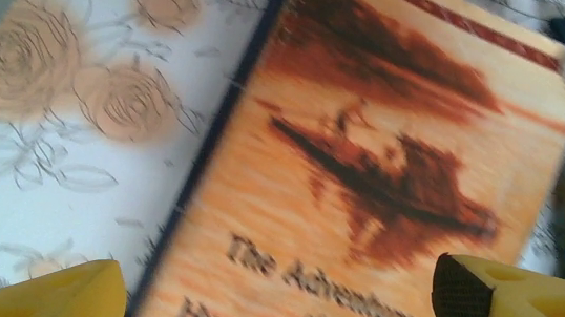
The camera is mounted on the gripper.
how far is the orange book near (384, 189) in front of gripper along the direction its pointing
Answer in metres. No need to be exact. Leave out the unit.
0.04
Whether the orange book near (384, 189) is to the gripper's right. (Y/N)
Y.
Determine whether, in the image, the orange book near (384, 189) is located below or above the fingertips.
Above.
